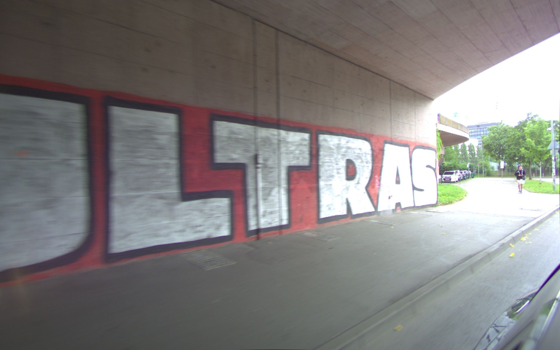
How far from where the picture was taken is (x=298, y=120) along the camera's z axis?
6.97 meters

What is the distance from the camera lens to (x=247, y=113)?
5.97m

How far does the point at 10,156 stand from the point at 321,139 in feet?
19.6

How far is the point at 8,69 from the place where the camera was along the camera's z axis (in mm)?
3607

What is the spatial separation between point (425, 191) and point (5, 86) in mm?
12500

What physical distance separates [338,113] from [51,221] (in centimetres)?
662

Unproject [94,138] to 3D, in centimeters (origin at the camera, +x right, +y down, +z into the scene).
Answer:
(-264, -46, 422)

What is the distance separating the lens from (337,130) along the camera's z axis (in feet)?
25.7

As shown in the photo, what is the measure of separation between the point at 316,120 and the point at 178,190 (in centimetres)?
389

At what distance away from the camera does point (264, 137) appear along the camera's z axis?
20.6 feet

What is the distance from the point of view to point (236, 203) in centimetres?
576

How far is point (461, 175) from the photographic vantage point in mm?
37313

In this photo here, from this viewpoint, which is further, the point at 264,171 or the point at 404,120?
the point at 404,120

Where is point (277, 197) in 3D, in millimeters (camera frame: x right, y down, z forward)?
(30, 561, 6483)

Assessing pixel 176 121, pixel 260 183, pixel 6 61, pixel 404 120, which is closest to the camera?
pixel 6 61

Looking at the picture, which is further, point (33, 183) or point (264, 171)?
point (264, 171)

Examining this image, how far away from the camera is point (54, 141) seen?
3.92 meters

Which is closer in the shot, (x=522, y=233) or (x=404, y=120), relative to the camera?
(x=522, y=233)

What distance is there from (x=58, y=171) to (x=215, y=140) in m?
2.43

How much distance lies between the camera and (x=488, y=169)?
76893 millimetres

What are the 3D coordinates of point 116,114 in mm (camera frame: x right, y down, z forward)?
(-2432, -831, 4403)

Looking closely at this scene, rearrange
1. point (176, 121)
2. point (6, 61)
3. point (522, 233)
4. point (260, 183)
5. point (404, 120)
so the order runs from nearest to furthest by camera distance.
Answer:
point (6, 61), point (176, 121), point (260, 183), point (522, 233), point (404, 120)

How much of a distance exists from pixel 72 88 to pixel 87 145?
0.77 metres
